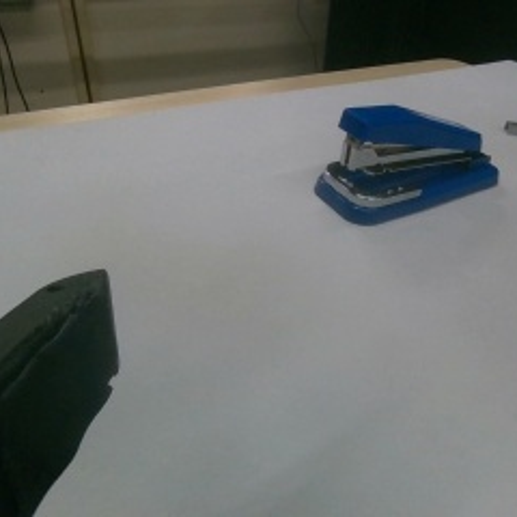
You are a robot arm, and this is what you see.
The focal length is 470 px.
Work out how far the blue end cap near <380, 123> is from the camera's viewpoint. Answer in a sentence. By my estimate, the blue end cap near <380, 123> is 10.5 in from the camera.
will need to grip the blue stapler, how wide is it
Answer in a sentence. The blue stapler measures 2.6 in across.
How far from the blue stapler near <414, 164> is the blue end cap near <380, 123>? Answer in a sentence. The direct distance between the blue end cap near <380, 123> and the blue stapler near <414, 164> works out to 1.9 in.
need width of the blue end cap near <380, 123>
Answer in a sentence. The blue end cap near <380, 123> is roughly 0.8 in across.
